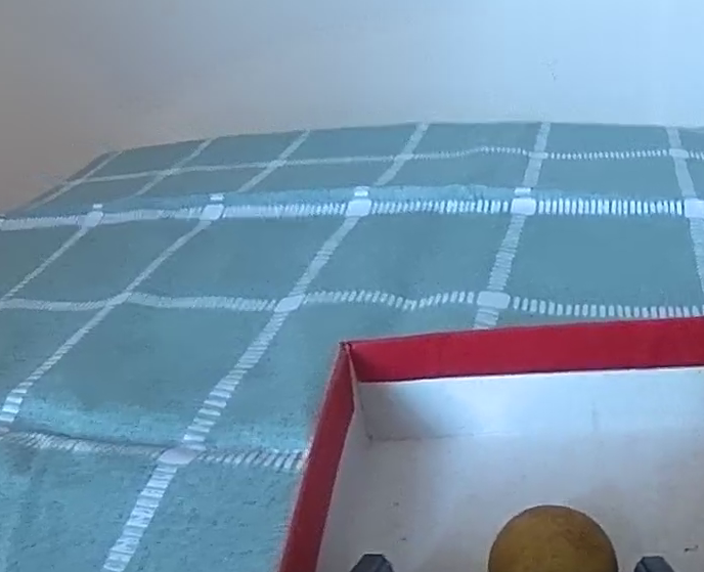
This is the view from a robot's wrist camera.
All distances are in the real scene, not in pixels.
How far is it from the spot at (534, 230) over to the spot at (269, 165)? Tell me briefly.
Looks like 22.0 centimeters.

How far is it from the spot at (450, 201) over to the spot at (633, 542)? Tell me briefly.
Looks like 26.4 centimeters.

How far is it from the spot at (667, 289) over to the spot at (124, 247)? Tell me briefly.
Looks like 29.3 centimeters.

Tell me the distance from the camera to the spot at (450, 201). Tell me briefly.
Approximately 41.3 centimeters.

Please report the distance between the lens and the spot at (126, 22). Answer in a sentence.
The spot at (126, 22) sits about 73.8 centimeters away.

does the spot at (667, 289) sit closer to the lens than the spot at (633, 542) does
no

